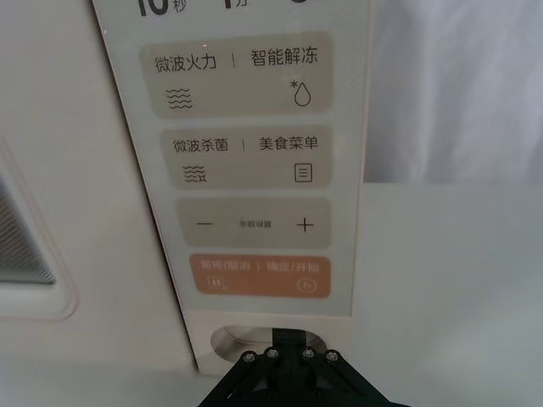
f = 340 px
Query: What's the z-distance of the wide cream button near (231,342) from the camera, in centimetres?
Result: 16.6 cm
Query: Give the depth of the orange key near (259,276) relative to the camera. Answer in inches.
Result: 5.5 in
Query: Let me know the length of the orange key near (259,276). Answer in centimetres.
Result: 5.8 cm
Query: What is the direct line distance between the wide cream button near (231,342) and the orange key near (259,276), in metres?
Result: 0.050 m
